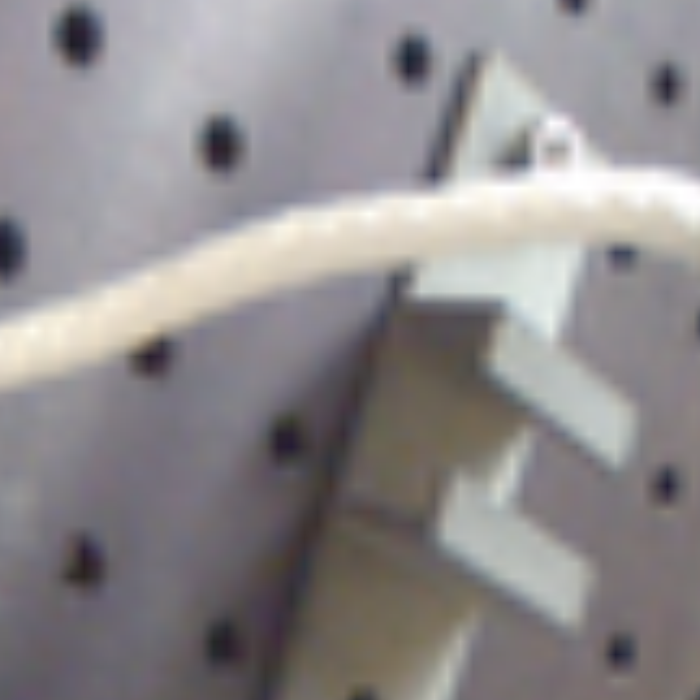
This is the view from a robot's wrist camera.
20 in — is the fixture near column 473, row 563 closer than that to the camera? Yes
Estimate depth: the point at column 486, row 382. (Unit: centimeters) It's roughly 19 cm from the lens.
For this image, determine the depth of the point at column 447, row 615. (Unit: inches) It's roughly 9 in from the lens.
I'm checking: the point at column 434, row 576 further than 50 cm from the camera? No
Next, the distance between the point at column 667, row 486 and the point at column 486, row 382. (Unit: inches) approx 3 in
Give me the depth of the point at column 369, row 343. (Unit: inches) Roughly 8 in.
